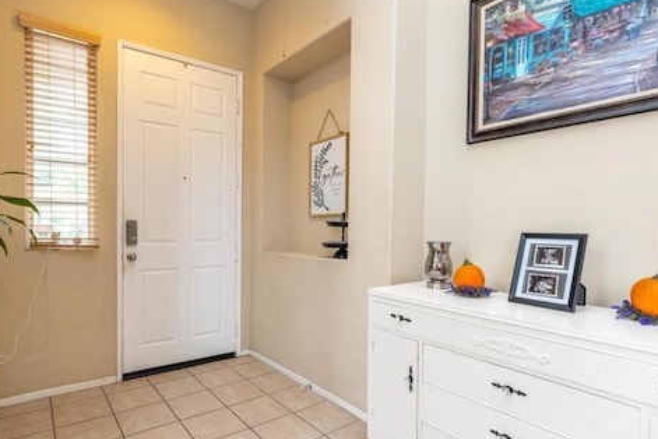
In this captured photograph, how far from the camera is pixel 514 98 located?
199 cm

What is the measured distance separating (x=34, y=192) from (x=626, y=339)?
3.11m

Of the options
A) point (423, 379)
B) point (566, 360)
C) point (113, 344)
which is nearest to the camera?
point (566, 360)

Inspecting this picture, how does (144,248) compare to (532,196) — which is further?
(144,248)

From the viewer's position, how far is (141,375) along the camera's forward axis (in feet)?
9.08

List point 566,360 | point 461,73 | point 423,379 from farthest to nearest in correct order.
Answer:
point 461,73 → point 423,379 → point 566,360

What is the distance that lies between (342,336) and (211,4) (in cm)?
292

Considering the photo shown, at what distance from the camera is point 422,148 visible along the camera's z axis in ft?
7.73

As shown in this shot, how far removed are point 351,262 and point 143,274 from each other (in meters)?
1.63

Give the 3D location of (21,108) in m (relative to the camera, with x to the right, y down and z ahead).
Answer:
(-2.00, -0.72, 2.31)

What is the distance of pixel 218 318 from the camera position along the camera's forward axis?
3.19 m

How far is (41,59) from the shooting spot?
2.39m

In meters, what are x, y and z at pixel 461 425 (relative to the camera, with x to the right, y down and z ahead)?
(0.53, 0.84, 1.55)

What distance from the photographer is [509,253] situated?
1998 mm

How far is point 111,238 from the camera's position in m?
2.64

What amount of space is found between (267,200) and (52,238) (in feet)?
5.41

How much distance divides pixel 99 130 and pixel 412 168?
7.19ft

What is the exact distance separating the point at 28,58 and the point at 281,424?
284 centimetres

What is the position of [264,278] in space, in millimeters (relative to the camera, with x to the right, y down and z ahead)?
(-575, 525, 3232)

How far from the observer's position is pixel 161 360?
2.86 m

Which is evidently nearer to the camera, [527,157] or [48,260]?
[527,157]

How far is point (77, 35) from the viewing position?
2.50 m

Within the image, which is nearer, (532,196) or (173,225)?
(532,196)
